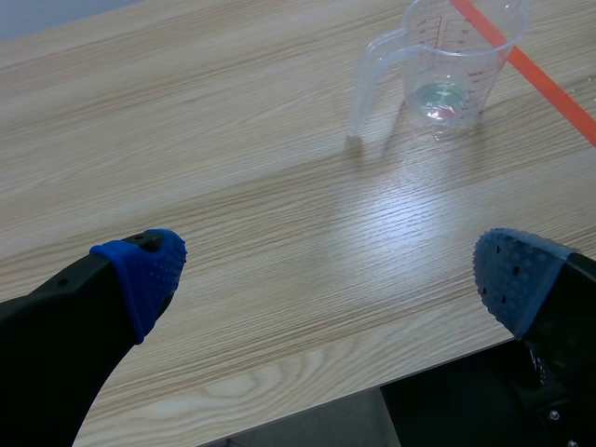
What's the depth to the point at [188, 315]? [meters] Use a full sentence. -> In this image, the depth of the point at [188, 315] is roughly 0.286 m.
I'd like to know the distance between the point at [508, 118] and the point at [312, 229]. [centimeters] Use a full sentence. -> In the real scene, the point at [508, 118] and the point at [312, 229] are separated by 21.4 cm, point to point.
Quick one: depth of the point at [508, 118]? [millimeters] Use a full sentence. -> The point at [508, 118] appears at a camera distance of 340 mm.
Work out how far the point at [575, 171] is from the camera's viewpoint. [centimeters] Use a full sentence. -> Seen from the camera, the point at [575, 171] lies at a depth of 30.3 cm.
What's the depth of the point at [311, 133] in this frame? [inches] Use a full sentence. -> The point at [311, 133] is at a depth of 14.3 in.
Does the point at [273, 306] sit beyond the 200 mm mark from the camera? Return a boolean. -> True
